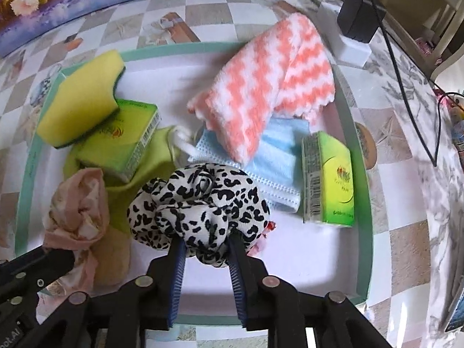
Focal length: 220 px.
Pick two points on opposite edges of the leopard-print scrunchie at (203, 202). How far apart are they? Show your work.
Real size ≈ 5.5 cm
Edge pixels: (187, 252), (213, 163)
Apparent size = √((213 − 187)² + (252 − 163)²) = 93 px
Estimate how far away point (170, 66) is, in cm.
20.8
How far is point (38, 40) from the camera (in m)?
0.287
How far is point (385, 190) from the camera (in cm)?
16.0
